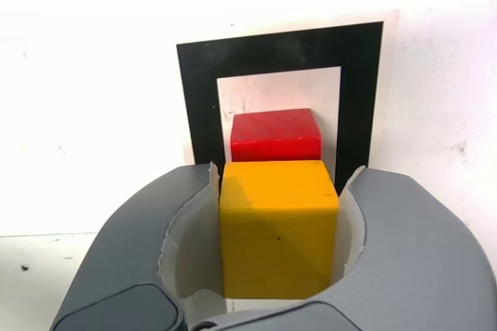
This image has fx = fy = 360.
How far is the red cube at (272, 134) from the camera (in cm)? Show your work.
Physical span ≈ 3.9 cm
Endpoints: (231, 136), (319, 133)
Span in the image = √((319 − 231)² + (136 − 133)²) = 88 px
Depth = focal length × physical span / span in the image = 360 × 3.9 / 88 = 16.0 cm
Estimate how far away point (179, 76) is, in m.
0.186
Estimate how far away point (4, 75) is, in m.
0.192
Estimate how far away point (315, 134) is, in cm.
15.8
